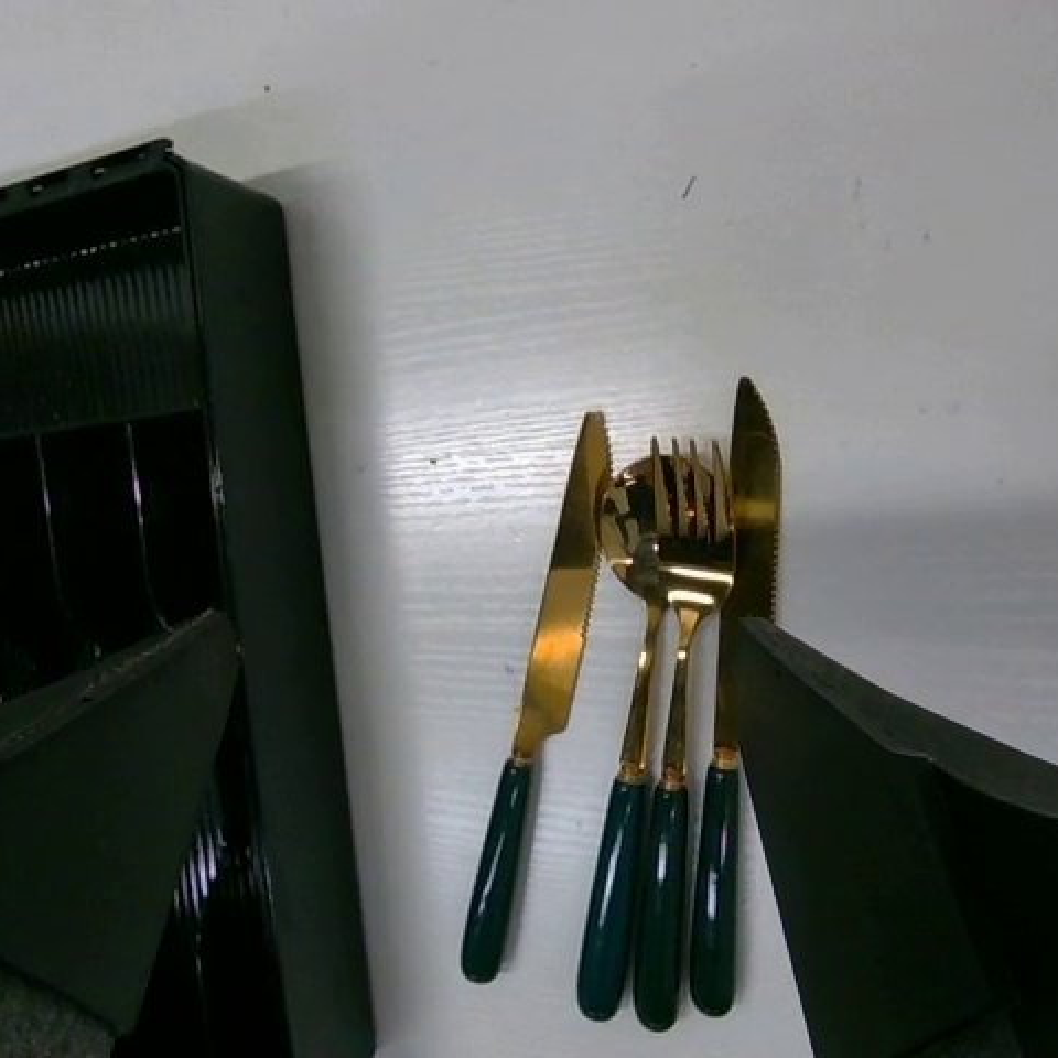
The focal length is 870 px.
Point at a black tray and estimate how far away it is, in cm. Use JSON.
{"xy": [47, 461], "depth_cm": 31.0}
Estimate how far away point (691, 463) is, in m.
0.251
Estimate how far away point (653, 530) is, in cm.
25.1
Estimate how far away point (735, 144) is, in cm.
24.8
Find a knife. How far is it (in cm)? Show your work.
Position in the image: (558, 649)
Edge pixels: (479, 982), (605, 437)
Apparent span = sqrt((605 - 479)^2 + (982 - 437)^2) = 559 px
True span: about 18.8 cm
Depth = focal length * true span / apparent span = 870 * 18.8 / 559 = 29.3 cm
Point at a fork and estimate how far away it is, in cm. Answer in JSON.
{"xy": [695, 534], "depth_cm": 25.1}
